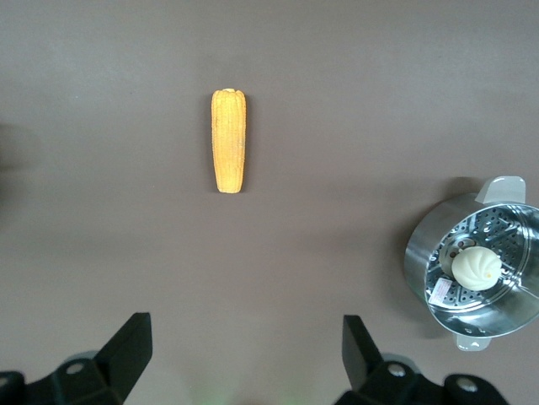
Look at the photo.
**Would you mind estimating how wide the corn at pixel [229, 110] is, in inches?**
It's about 1.8 inches across.

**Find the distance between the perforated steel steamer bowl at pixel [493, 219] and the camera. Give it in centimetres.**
57.1 centimetres from the camera.

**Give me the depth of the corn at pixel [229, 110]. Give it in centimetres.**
46.4 centimetres from the camera.

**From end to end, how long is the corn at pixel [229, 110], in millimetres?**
I'd guess 152 millimetres.

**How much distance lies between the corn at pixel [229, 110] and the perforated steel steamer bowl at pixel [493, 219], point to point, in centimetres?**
They're about 49.1 centimetres apart.

